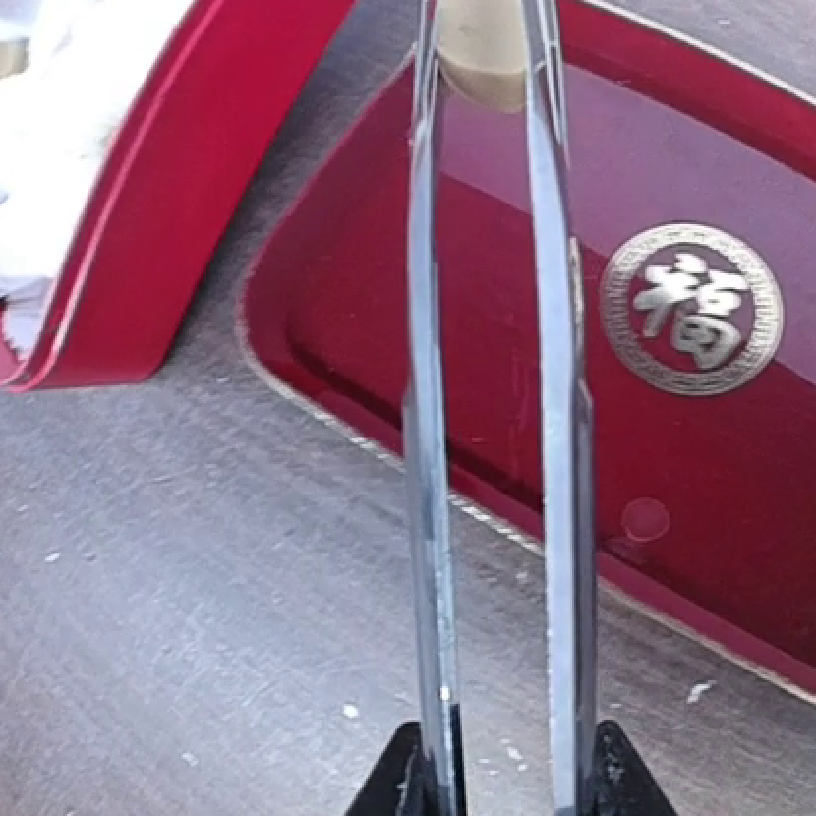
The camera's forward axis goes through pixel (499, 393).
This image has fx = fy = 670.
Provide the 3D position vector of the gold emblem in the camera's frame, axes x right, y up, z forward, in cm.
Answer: (5.8, 3.0, 19.7)
